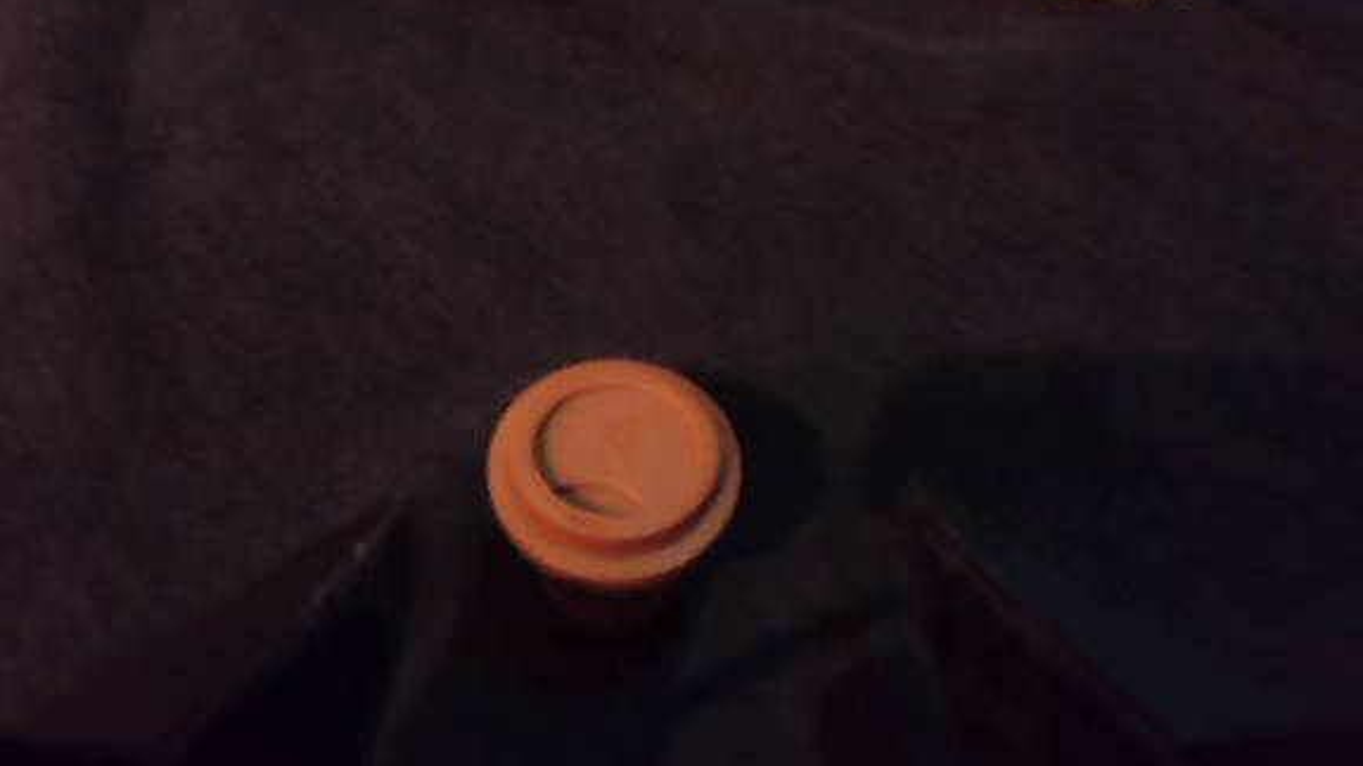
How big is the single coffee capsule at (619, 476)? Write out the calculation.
True size: about 2.9 cm
Edge pixels: (487, 476), (740, 476)
Apparent size = 740 - 487 = 253 px
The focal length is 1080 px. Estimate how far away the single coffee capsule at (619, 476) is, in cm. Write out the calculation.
Depth = focal length * true size / apparent size = 1080 * 2.9 / 253 = 12.4 cm
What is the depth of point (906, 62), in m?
0.23
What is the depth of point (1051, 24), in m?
0.24
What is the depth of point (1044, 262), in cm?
19.5
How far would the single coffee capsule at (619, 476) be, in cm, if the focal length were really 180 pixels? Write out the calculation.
Depth = focal length * true size / apparent size = 180 * 2.9 / 253 = 2.1 cm
